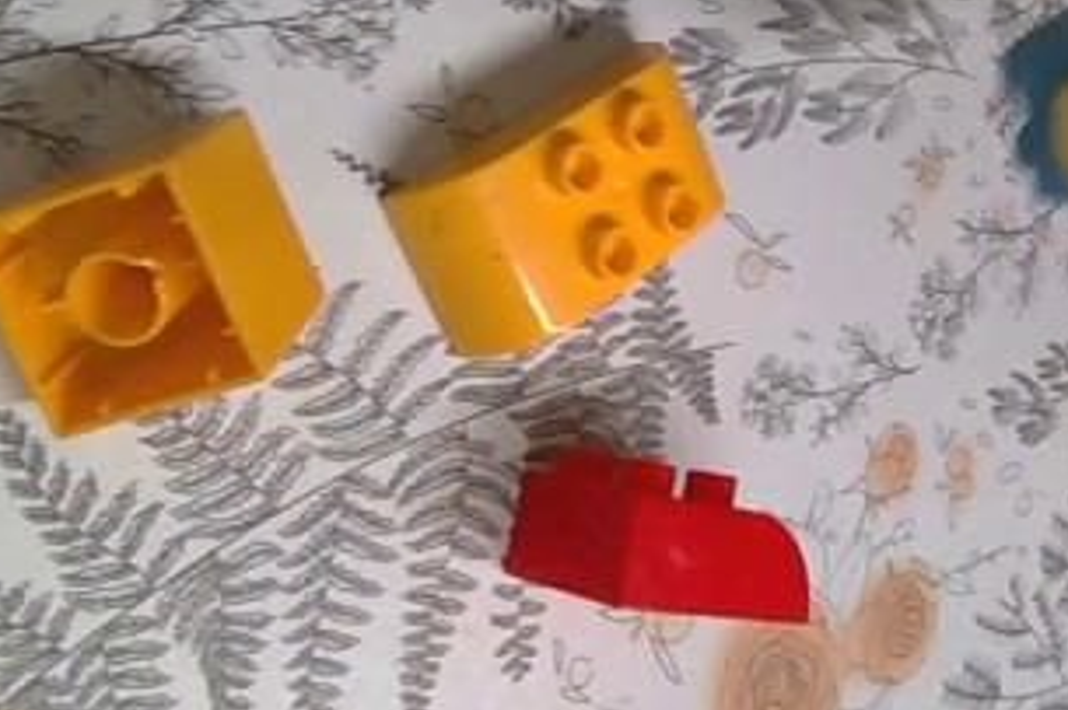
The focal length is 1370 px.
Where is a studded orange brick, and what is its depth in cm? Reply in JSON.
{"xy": [562, 201], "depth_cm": 22.6}
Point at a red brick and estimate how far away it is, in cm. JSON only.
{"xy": [653, 533], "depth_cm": 22.6}
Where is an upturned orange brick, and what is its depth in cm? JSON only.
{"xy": [141, 271], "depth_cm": 17.8}
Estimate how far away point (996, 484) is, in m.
0.35
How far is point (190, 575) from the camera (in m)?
0.20
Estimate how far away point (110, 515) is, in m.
0.20
